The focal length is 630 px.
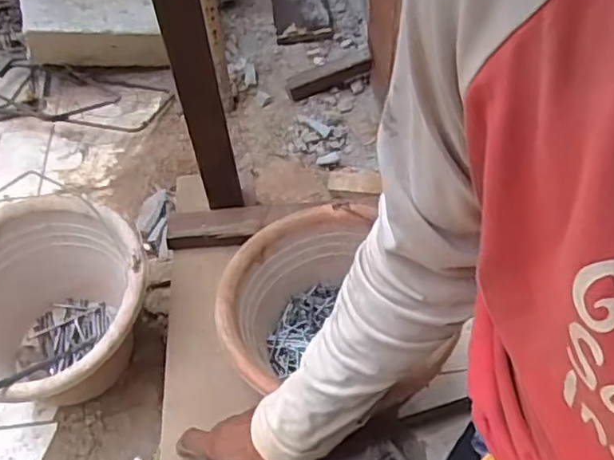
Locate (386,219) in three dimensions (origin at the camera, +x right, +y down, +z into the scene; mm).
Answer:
(54, -7, 429)

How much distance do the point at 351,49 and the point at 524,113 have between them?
3.363 ft

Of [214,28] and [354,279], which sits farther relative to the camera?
[214,28]

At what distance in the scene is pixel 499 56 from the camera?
0.217m

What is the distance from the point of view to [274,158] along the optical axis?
105.6 cm

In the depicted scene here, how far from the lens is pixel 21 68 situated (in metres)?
1.187

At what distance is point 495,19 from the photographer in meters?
0.213

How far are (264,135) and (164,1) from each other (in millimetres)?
472

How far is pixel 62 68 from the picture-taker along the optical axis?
3.814 ft

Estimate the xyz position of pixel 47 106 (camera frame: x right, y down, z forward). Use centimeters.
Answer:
(-44.1, -21.0, 106.2)

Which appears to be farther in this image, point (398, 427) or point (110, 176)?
point (110, 176)

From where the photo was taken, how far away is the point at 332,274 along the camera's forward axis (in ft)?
2.582

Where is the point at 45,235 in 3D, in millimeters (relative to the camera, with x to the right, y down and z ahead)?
(-332, 7, 790)

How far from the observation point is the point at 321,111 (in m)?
1.133

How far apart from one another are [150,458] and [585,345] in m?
0.614

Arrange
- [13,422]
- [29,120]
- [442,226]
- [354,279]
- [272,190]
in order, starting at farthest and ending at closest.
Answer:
1. [29,120]
2. [272,190]
3. [13,422]
4. [354,279]
5. [442,226]

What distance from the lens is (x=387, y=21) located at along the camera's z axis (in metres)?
0.994

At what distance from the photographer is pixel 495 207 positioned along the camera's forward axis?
25.3cm

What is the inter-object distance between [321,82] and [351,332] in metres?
0.751

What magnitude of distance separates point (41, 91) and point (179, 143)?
33.4cm

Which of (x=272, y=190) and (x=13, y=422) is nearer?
(x=13, y=422)

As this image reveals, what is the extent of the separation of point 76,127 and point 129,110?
9.7 cm

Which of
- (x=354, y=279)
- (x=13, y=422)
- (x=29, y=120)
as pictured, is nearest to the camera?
(x=354, y=279)
